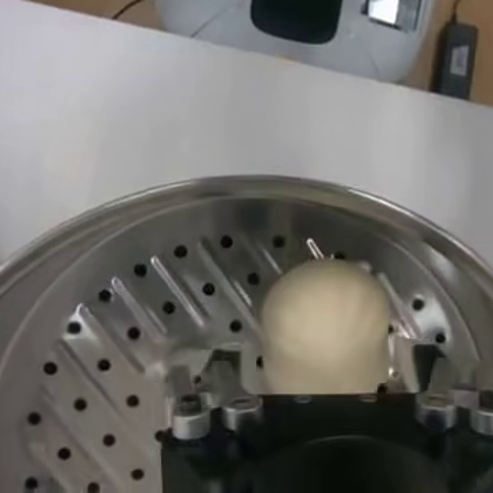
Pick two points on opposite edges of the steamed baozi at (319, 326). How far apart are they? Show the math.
Physical size ≈ 6.1 cm
Edge pixels: (262, 326), (389, 326)
Size in pixels = 389 − 262 = 127 px
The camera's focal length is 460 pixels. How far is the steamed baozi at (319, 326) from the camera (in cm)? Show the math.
Distance from the camera = focal length × physical size ÷ size in pixels = 460 × 6.1 ÷ 127 = 22.1 cm
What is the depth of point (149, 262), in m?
0.24
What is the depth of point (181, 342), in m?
0.24
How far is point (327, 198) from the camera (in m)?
0.18
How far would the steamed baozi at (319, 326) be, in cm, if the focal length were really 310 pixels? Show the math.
Distance from the camera = focal length × physical size ÷ size in pixels = 310 × 6.1 ÷ 127 = 14.9 cm
